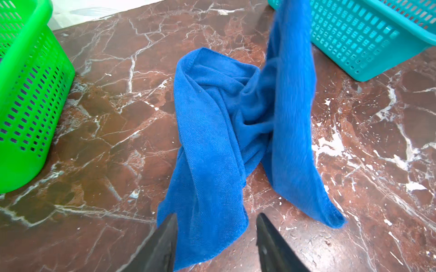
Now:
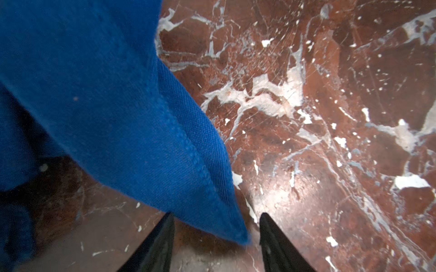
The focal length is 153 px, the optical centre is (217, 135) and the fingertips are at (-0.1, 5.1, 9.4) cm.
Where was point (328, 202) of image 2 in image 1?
[376, 199]
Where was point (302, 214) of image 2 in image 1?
[365, 206]
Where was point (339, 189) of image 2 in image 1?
[379, 192]
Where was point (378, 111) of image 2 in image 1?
[382, 151]
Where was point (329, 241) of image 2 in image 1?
[386, 222]
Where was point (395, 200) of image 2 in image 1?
[412, 196]
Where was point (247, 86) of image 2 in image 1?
[316, 143]
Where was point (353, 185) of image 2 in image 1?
[386, 189]
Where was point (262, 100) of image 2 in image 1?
[325, 148]
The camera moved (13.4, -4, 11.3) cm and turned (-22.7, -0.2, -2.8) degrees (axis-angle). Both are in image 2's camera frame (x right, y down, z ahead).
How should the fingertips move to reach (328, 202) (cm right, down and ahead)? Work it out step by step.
In image 1: (376, 199)
Lens distortion: small
Without the rotation = (376, 199) rotated by (22.7, 0.2, 2.8) degrees = (362, 142)
Parallax in y = 142 − 202 = -60 px
Pixels from centre = 142 − 135 = 7 px
Depth = (focal length × move down − pixels from centre × move ahead) ÷ parallax = (153 × (-4) − 7 × 11.3) ÷ (-60) = (-612 − 79.1) ÷ (-60) = -691.1 ÷ (-60) = 11.5 cm
Right of the camera ≈ 8.3 cm
Down from the camera ≈ 4.7 cm
Offset = (right, down, depth) − fingertips = (8.3, 4.7, 11.5) − (-0.1, 5.1, 9.4) = (8.4, -0.4, 2.1) cm
Would the fingertips close on that exact spot? no
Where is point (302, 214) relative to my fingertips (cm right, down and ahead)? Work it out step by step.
In image 1: (365, 206)
Lens distortion: small
Without the rotation = (365, 206) rotated by (22.7, 0.2, 2.8) degrees = (349, 147)
Parallax in y = 147 − 214 = -67 px
Pixels from centre = 147 − 135 = 12 px
Depth = (focal length × move down − pixels from centre × move ahead) ÷ parallax = (153 × (-4) − 12 × 11.3) ÷ (-67) = (-612 − 135.6) ÷ (-67) = -747.6 ÷ (-67) = 11.2 cm
Right of the camera ≈ 6.2 cm
Down from the camera ≈ 5.4 cm
Offset = (right, down, depth) − fingertips = (6.2, 5.4, 11.2) − (-0.1, 5.1, 9.4) = (6.3, 0.3, 1.8) cm
Would the fingertips close on that exact spot? no
